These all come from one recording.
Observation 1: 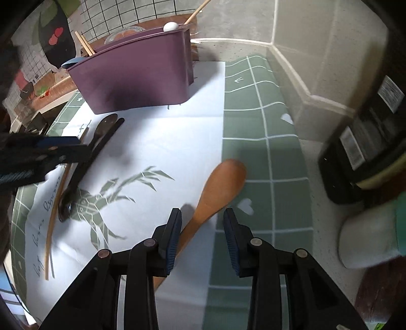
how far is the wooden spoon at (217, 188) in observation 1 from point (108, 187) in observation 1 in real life about 11.7 centimetres
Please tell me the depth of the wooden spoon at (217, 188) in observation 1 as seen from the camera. about 13.1 centimetres
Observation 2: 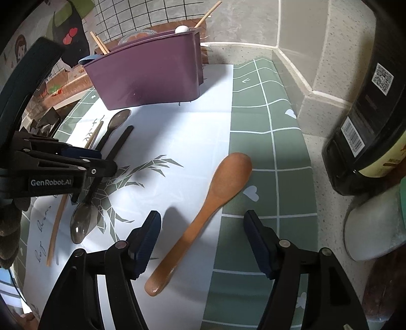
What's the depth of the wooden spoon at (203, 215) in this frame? about 12.0 centimetres
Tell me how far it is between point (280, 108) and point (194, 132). about 10.9 centimetres
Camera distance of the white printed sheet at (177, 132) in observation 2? about 18.1 centimetres
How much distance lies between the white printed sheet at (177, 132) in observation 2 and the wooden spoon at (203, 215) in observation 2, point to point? about 10.6 centimetres
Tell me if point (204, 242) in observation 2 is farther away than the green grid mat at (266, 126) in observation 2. no
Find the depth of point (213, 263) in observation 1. about 10.7 centimetres
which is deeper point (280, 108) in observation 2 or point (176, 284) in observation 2 point (280, 108) in observation 2
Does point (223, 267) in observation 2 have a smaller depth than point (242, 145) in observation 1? yes
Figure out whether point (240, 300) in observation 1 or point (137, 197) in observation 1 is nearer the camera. point (240, 300) in observation 1
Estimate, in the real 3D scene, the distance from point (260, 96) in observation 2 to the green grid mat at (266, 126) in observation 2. about 5.9 centimetres
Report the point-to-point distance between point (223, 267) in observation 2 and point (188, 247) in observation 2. about 3.1 centimetres
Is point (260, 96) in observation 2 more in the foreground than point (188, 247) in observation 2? no
